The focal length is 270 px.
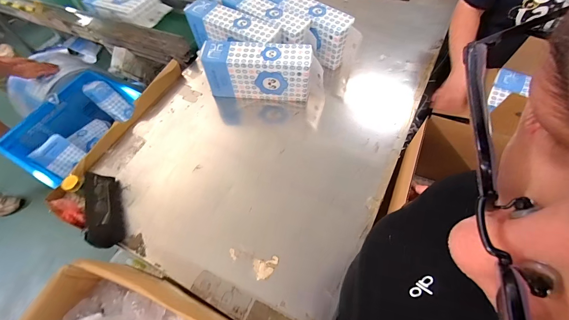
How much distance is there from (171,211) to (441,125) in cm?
75.2

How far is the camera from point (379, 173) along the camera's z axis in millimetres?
759

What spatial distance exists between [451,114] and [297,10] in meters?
0.608

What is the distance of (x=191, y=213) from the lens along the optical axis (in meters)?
0.717

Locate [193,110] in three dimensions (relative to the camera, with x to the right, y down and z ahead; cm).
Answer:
(-30.3, -16.5, 89.0)

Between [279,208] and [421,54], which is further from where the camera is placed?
[421,54]

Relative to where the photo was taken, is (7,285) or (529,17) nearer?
(529,17)

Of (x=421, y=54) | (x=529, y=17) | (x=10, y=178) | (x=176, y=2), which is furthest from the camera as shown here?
(x=10, y=178)

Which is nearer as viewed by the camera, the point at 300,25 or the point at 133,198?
the point at 133,198

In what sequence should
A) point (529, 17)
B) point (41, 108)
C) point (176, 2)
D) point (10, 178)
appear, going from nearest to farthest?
point (529, 17)
point (176, 2)
point (41, 108)
point (10, 178)

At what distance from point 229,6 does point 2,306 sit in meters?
1.800

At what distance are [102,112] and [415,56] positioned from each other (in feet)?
5.246

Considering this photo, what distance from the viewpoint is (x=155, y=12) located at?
1.077 metres

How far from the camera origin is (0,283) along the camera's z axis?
1.399m

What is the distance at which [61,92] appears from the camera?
4.287 ft

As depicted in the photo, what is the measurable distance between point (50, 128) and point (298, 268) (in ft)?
4.779

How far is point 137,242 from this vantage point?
2.241 ft

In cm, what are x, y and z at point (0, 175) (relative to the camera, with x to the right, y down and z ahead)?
(-155.1, 8.5, 146.2)

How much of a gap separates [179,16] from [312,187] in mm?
957

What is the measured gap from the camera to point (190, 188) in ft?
2.463

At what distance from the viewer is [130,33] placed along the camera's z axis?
3.464 feet

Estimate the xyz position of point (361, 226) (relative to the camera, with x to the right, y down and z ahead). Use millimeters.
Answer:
(199, 170, 687)

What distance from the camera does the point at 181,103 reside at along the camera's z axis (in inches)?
35.40
